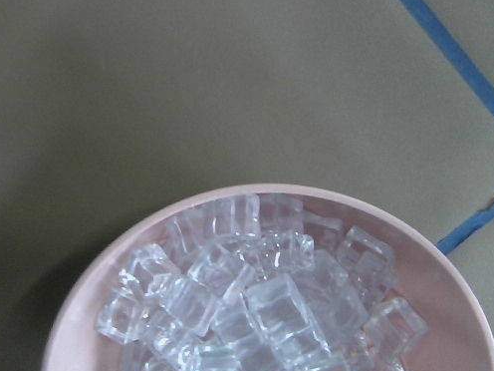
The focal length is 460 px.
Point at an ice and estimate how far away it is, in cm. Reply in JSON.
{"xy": [393, 328], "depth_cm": 24.8}
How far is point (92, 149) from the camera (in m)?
0.29
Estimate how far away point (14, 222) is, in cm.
29.4
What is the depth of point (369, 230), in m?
0.23
